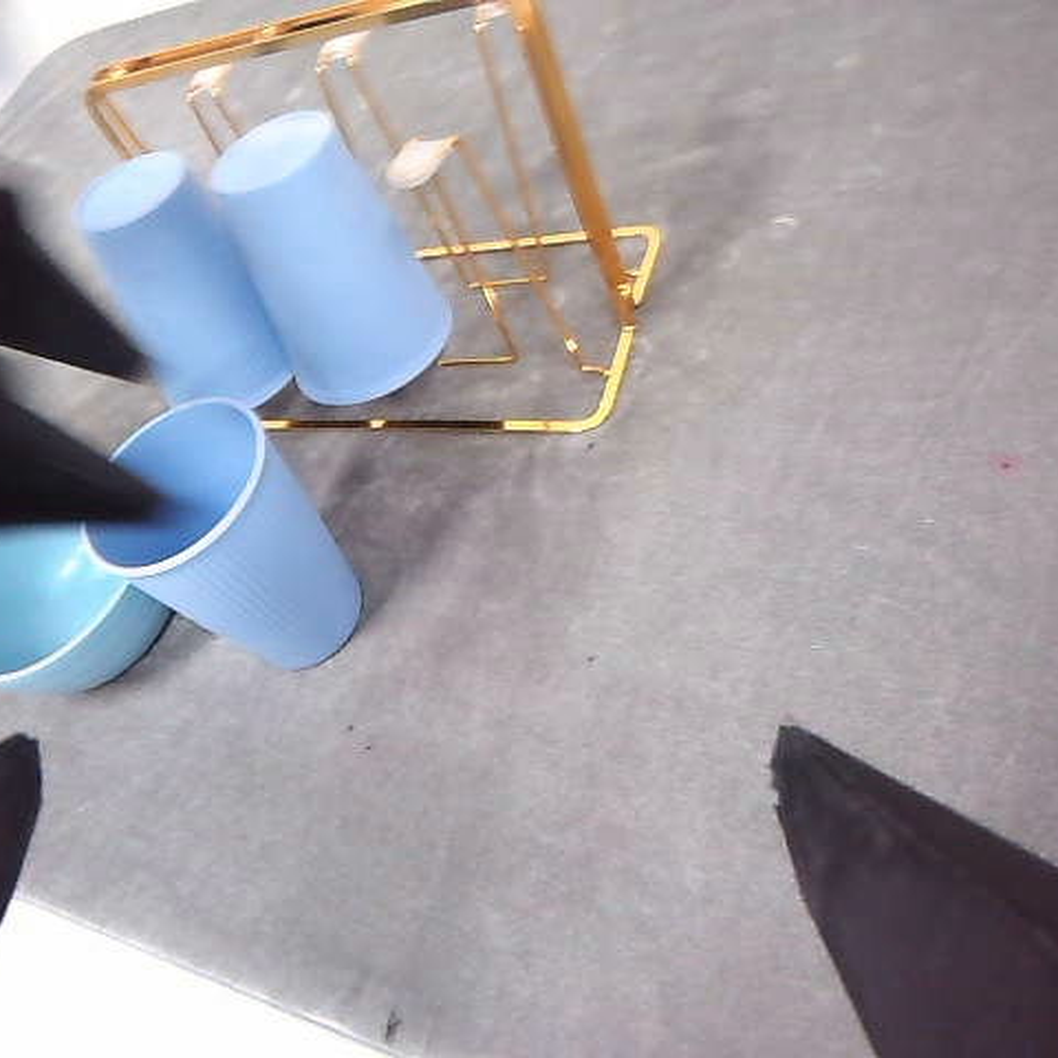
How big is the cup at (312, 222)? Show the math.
Physical size ≈ 12.5 cm
Edge pixels: (263, 124), (395, 388)
Size in pixels = √((395 - 263)² + (388 - 124)²) = 295 px
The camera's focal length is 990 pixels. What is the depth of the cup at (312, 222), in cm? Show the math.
Distance from the camera = focal length · physical size / size in pixels = 990 · 12.5 / 295 = 41.9 cm
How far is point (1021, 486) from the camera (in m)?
0.35
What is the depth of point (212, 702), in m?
0.46
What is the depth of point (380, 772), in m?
0.40
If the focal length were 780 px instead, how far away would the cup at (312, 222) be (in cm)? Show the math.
Distance from the camera = focal length · physical size / size in pixels = 780 · 12.5 / 295 = 33.1 cm
